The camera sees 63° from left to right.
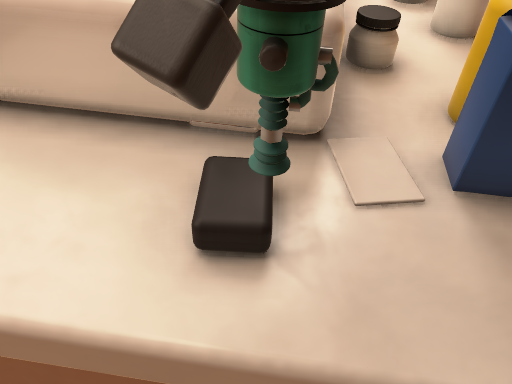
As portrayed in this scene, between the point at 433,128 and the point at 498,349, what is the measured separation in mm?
239

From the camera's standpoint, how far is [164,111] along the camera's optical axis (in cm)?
39.7

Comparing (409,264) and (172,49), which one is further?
(409,264)

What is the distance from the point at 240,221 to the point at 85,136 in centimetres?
20.0

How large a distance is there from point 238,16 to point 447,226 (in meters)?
0.232

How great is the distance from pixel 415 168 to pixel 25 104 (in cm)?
38.7

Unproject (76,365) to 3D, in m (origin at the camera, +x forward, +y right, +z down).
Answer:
(0.270, -0.115, 0.111)

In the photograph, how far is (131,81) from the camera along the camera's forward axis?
0.379 metres

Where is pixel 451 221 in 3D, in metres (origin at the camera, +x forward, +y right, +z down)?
(0.328, 0.152, 0.023)

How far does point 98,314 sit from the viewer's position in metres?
0.257

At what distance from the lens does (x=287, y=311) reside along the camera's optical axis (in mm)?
263

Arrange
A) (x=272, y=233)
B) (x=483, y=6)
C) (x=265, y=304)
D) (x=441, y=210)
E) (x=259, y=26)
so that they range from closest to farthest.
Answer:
(x=259, y=26) < (x=265, y=304) < (x=272, y=233) < (x=441, y=210) < (x=483, y=6)

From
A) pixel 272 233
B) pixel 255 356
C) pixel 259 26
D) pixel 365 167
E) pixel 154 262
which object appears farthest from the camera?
pixel 365 167

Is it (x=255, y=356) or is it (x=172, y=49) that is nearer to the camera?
(x=172, y=49)

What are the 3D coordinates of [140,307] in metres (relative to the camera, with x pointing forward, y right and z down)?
(0.261, -0.072, 0.072)

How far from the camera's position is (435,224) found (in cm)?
32.5

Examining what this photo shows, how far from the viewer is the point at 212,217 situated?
0.280 metres

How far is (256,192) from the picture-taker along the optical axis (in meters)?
0.300

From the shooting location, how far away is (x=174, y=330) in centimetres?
25.1

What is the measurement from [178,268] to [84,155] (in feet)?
0.512

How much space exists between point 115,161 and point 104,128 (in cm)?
5.5

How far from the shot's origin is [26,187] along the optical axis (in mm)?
338

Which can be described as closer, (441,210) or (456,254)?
(456,254)
